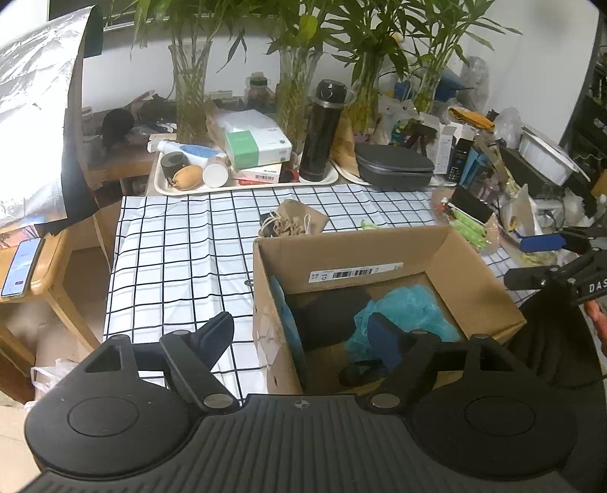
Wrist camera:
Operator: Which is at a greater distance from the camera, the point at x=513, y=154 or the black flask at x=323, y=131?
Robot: the point at x=513, y=154
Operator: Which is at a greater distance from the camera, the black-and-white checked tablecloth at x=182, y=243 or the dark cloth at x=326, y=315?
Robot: the black-and-white checked tablecloth
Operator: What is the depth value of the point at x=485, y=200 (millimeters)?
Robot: 678 millimeters
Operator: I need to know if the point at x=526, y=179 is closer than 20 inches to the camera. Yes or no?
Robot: no
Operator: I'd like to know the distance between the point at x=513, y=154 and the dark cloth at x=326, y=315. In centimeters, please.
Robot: 82.7 centimeters
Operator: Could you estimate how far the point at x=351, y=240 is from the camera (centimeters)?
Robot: 29.6 centimeters
